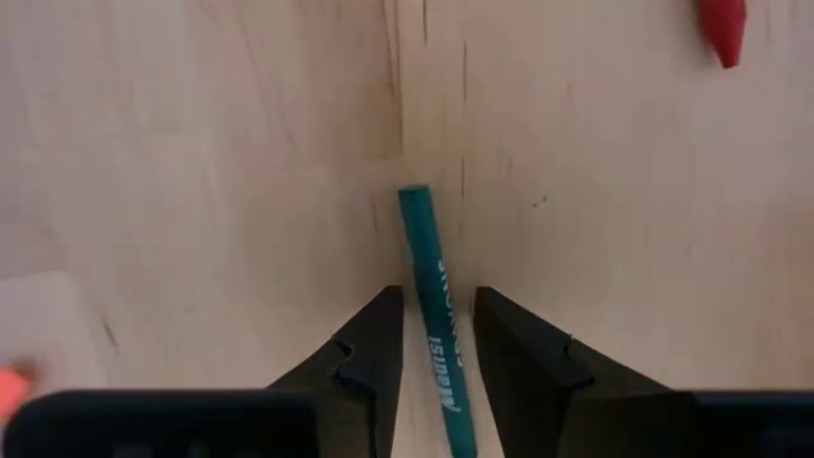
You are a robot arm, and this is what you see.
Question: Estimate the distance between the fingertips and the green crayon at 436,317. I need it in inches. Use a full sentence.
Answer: The gap from the gripper tips to the green crayon at 436,317 is around 0.3 inches.

